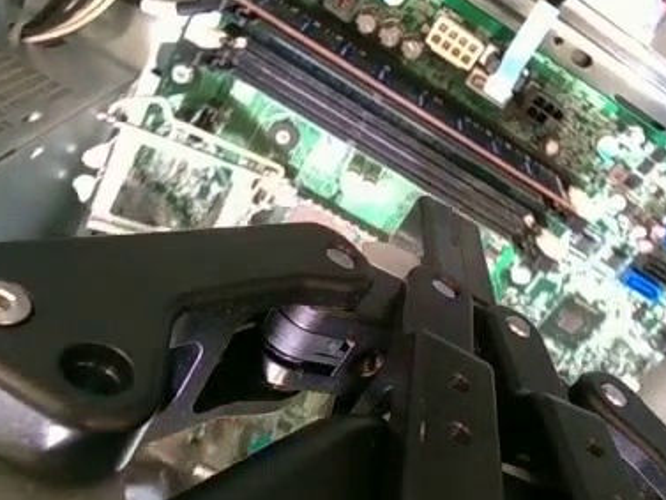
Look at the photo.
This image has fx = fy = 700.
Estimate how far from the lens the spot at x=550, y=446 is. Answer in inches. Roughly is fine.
3 inches
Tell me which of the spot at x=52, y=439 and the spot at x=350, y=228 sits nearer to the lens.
The spot at x=52, y=439
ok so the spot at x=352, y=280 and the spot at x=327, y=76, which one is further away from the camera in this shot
The spot at x=327, y=76
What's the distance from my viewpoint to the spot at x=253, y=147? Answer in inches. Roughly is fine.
11 inches
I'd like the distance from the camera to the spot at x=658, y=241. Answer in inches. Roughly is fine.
11 inches
